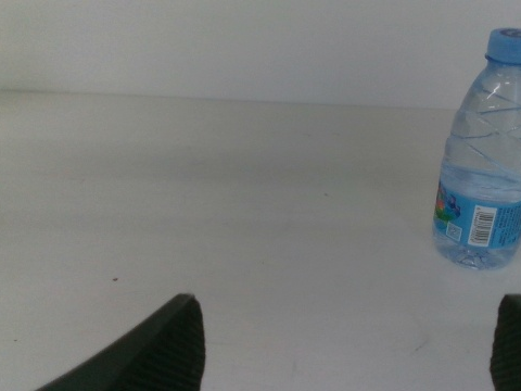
left shift needed to align gripper with the bottle? Return a boolean.
false
relative position of the blue cap wrt fingertips in gripper coords
right: 10.4 centimetres, up: 5.3 centimetres, forward: 20.2 centimetres
How far away along the pointing direction is the bottle from the gripper fingertips?
around 20.8 centimetres
